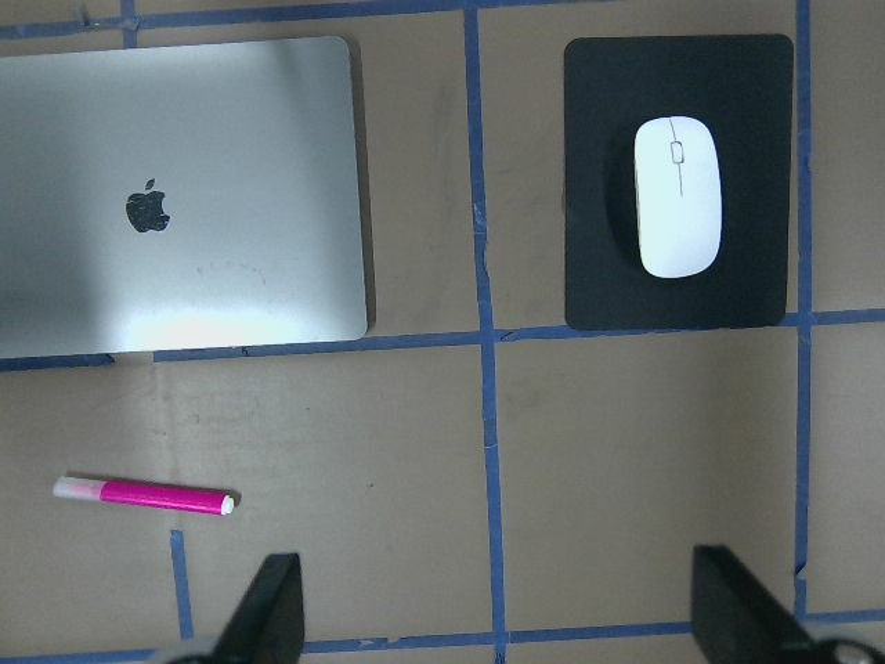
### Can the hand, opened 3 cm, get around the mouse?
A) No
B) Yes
A

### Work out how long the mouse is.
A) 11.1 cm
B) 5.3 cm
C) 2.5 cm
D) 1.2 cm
A

